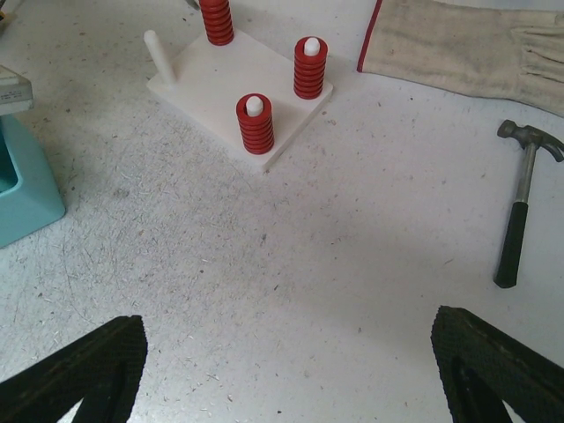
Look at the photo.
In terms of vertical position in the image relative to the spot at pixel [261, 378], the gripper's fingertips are further up.
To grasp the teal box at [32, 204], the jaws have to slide left.
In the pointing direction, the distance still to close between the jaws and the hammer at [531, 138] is 0.262 m.
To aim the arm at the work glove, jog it 0.201 m to the right and 0.060 m up.
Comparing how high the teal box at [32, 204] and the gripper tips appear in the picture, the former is higher.
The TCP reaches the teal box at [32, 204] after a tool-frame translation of 0.206 m to the left, 0.048 m down and 0.175 m forward.
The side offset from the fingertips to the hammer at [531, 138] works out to 0.242 m to the right.
